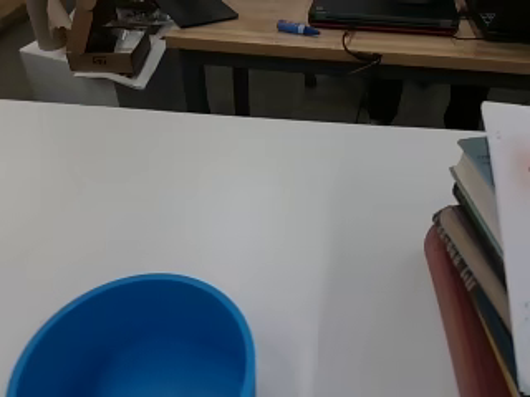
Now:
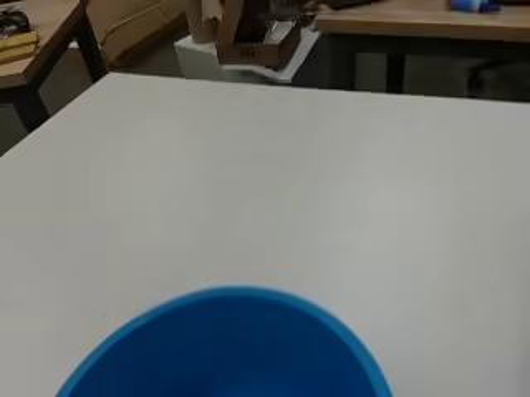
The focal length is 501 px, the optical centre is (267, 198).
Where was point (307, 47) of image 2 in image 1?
[158, 54]
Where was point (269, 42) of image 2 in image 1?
[120, 51]
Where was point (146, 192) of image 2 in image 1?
[36, 209]
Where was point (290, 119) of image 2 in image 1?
[156, 138]
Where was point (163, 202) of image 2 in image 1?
[53, 216]
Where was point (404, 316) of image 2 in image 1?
[254, 282]
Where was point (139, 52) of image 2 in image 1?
out of view
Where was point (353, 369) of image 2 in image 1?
[221, 316]
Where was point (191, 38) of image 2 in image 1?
[37, 44]
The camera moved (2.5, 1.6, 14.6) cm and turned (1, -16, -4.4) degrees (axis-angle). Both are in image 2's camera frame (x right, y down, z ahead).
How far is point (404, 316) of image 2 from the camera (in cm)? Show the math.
Same point in image 1: (254, 282)
Lens distortion: small
Without the rotation = (254, 282) rotated by (-1, 16, 4.4) degrees = (390, 298)
Shift in y = 298 − 316 = -18 px
Pixels from centre = 298 − 198 = 100 px
Depth = (focal length × move down − pixels from centre × move ahead) ÷ shift = (501 × 1.6 − 100 × 14.6) ÷ (-18) = (801.6 − 1460) ÷ (-18) = -658.4 ÷ (-18) = 36.6 cm
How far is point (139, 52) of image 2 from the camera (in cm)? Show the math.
Same point in image 1: out of view, so can't triangulate
Depth ≈ 309.7 cm
